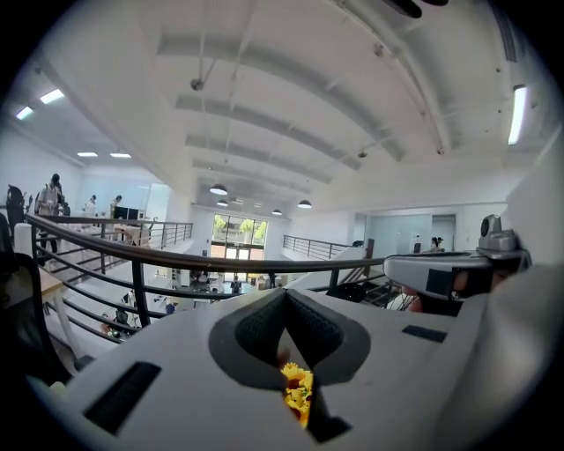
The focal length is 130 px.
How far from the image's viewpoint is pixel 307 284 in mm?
2631

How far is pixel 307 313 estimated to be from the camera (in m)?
0.080

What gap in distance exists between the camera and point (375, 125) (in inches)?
94.90

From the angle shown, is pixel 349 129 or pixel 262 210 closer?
pixel 349 129

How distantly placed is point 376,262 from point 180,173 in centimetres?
596.3

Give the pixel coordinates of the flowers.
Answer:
(297, 392)

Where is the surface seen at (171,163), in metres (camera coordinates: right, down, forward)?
(-3.387, -1.811, 3.131)

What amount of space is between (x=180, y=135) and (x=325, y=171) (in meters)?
5.310

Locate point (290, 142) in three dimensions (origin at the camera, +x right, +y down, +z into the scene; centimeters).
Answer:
(19.6, -246.7, 369.9)

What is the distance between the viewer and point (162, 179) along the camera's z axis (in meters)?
2.951

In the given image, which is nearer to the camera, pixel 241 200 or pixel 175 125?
pixel 175 125

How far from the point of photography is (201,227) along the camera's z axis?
19.794ft

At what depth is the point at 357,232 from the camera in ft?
18.066

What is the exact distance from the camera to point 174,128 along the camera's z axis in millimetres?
2472

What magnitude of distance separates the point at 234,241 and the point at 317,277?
198.63 inches

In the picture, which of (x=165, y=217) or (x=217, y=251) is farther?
(x=217, y=251)

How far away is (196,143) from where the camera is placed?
3.486 meters

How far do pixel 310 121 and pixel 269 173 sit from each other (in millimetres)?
2999
